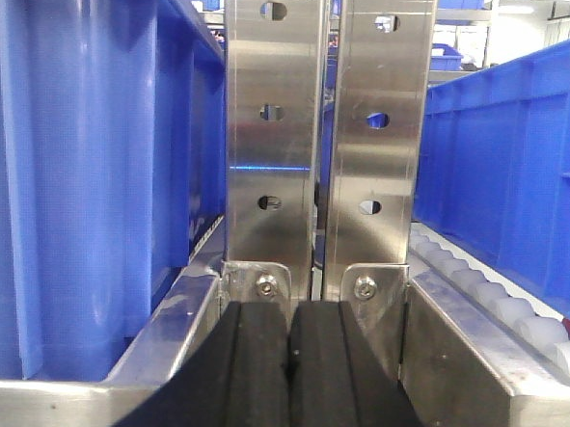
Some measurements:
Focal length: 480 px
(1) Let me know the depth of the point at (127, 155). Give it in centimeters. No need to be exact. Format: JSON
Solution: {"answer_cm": 22}
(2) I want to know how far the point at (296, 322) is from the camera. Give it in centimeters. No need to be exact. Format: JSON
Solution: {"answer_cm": 10}
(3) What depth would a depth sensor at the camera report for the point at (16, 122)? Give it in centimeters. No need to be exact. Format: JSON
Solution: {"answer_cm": 17}
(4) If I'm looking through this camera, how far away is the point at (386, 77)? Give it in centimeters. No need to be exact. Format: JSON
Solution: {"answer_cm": 24}
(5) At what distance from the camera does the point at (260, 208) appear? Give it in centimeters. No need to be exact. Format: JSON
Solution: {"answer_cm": 26}
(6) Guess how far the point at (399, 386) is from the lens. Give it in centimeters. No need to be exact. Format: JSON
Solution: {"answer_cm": 30}
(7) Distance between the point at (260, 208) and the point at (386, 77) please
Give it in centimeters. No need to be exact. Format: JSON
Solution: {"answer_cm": 9}
